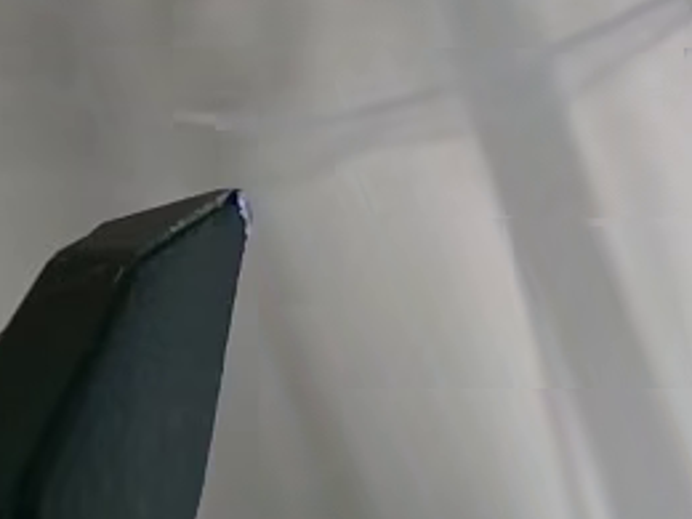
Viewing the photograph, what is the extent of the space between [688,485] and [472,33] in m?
0.179

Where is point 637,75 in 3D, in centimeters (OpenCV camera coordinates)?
(11.8, -7.5, 41.2)

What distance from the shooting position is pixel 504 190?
296 millimetres

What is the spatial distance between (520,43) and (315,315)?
14.6cm

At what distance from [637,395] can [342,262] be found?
156 millimetres

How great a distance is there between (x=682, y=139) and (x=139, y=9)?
0.313 m

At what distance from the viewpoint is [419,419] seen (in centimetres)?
23.9

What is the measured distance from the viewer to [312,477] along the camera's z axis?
208 mm

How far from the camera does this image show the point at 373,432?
22.6 centimetres

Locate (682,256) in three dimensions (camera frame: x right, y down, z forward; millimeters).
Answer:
(135, -1, 410)

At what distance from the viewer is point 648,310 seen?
0.365 m

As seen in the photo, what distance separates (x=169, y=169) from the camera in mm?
192

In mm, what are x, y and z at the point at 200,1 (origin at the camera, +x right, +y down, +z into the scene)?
(-27, -50, 204)

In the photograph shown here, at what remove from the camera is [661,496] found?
0.341 metres

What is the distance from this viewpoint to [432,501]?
23.7 centimetres

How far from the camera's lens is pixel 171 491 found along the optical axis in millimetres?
86

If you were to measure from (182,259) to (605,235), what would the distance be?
0.280 m
